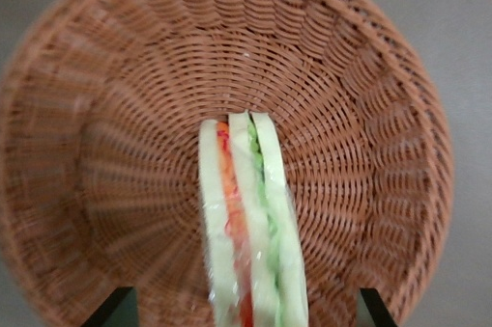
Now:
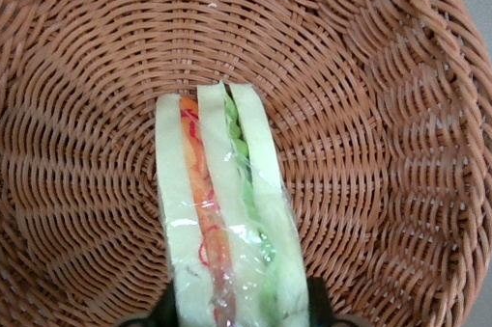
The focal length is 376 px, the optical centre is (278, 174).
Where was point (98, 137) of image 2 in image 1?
[156, 149]
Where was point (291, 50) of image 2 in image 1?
[302, 88]
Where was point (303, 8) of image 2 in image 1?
[311, 58]
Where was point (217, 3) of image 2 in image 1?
[249, 53]
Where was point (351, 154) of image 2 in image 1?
[345, 165]
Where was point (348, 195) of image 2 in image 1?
[342, 195]
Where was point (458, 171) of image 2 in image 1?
[421, 177]
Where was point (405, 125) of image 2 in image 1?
[385, 144]
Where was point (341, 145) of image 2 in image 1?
[338, 158]
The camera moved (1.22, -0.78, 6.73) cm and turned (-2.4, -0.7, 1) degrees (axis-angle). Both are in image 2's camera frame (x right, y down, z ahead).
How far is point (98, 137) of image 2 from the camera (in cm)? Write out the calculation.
Match in image 1: (156, 149)
Lens distortion: small
With the camera's turn undone = (156, 149) rotated by (2.4, 0.7, -1) degrees = (160, 135)
Parallax in x = 160 - 98 = 62 px
Pixels from centre = 160 - 278 = -118 px
Depth = (focal length * move right - pixels from centre * move ahead) / parallax = (376 * 1.22 - (-118) * 6.73) / 62 = (458.72 - (-794.14)) / 62 = 1252.86 / 62 = 20.2 cm
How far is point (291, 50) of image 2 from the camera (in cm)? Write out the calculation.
Match in image 1: (302, 88)
Lens distortion: small
With the camera's turn undone = (302, 88) rotated by (2.4, 0.7, -1) degrees = (305, 71)
Parallax in y = 71 - 50 = 21 px
Pixels from centre = 71 - 174 = -103 px
Depth = (focal length * move down - pixels from centre * move ahead) / parallax = (376 * (-0.78) - (-103) * 6.73) / 21 = (-293.28 - (-693.19)) / 21 = 399.91 / 21 = 19.0 cm
